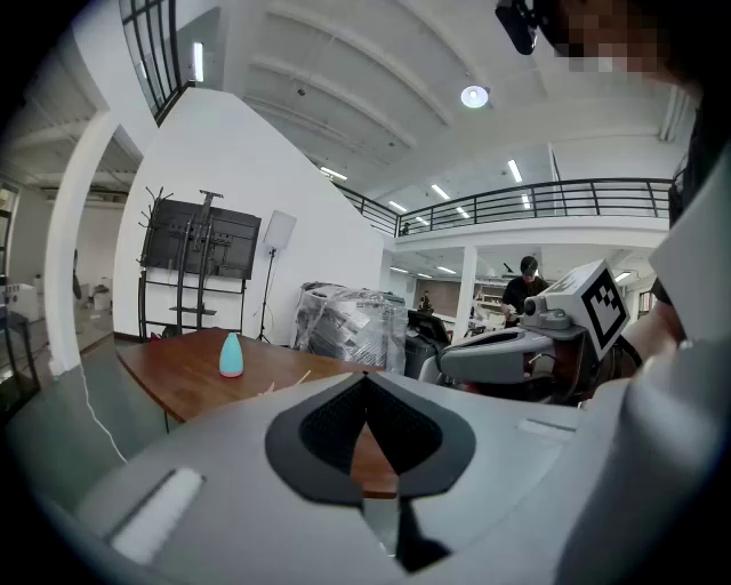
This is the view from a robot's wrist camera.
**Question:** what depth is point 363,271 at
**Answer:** 2.84 m

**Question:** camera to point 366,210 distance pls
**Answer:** 4.75 m

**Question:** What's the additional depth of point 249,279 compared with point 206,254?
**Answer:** 0.35 m

